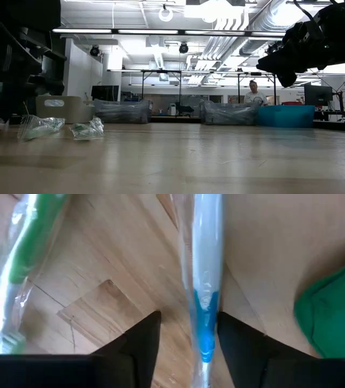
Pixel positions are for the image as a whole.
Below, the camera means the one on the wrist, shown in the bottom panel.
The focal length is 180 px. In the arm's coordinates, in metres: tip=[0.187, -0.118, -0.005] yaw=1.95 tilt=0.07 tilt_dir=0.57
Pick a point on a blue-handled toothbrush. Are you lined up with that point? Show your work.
Blue-handled toothbrush: at (205, 291)
Spot straight below the gripper: (189, 322)
Error right in the image ≈ 0.006 m
Error up in the image ≈ 0.024 m
Image right, in the arm's axes = (cos(yaw), sin(yaw)) = (cos(1.95), sin(1.95)) = (-0.370, 0.929)
Image up, in the arm's axes = (-sin(yaw), cos(yaw)) = (-0.929, -0.370)
Move = error right · image right + error up · image up = 0.006 · (-0.370, 0.929) + 0.024 · (-0.929, -0.370) = (-0.025, -0.003) m
New position = tip + move = (0.187, -0.118) + (-0.025, -0.003) = (0.162, -0.121) m
Distance to move = √((-0.025)² + (-0.003)²) = 0.025 m
Lined up (within 0.02 m)? 0.025 ≥ 0.02, so no
